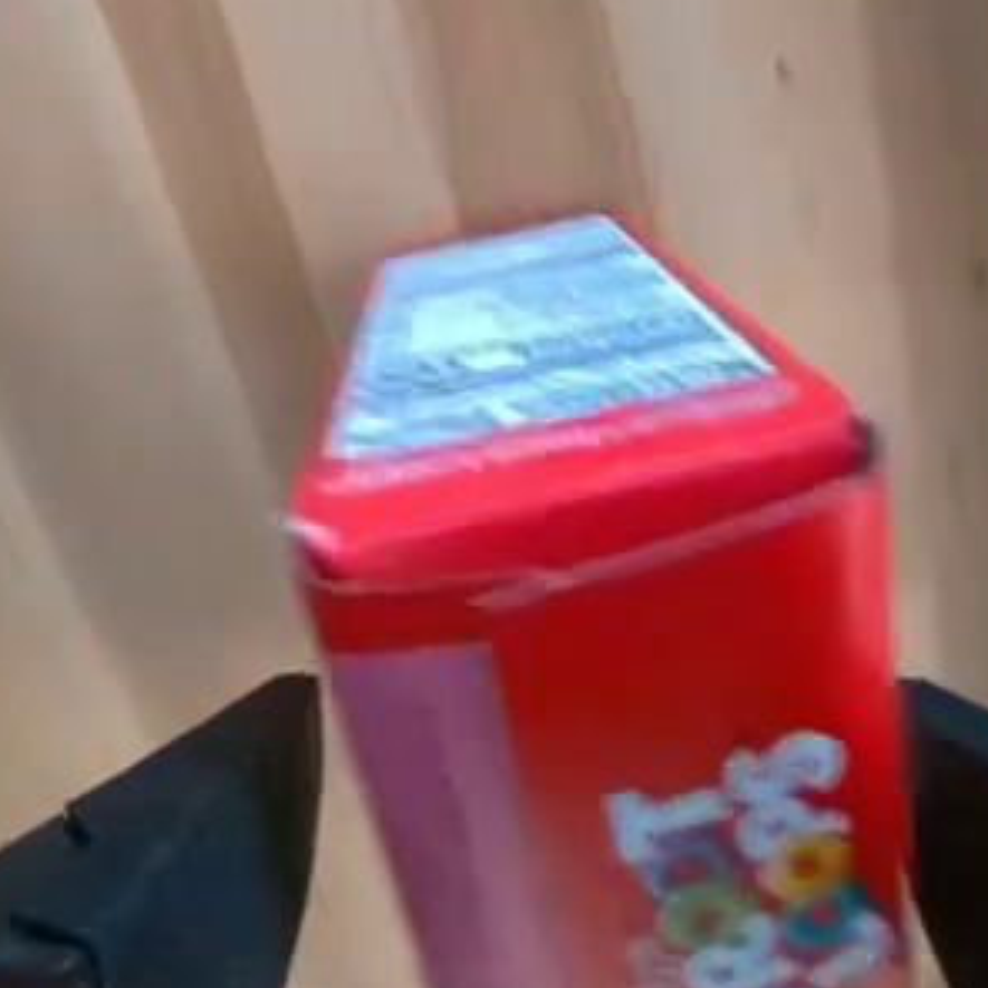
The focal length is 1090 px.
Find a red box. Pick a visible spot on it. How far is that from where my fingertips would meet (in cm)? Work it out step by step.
Where the fingertips would meet: at (618, 728), depth ≈ 10.9 cm
Red box: at (594, 504), depth ≈ 7.5 cm
Ahead = object depth − fingertip depth = 7.5 − 10.9 = -3.4 cm
Right of the fingertips ≈ -0.5 cm
Down from the fingertips ≈ -2.1 cm
Total distance = √(ahead² + right² + down²) = √((-3.4)² + (-0.5)² + (-2.1)²) = 4.0 cm
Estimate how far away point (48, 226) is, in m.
0.179
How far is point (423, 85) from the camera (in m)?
0.174
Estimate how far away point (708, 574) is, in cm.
7.7
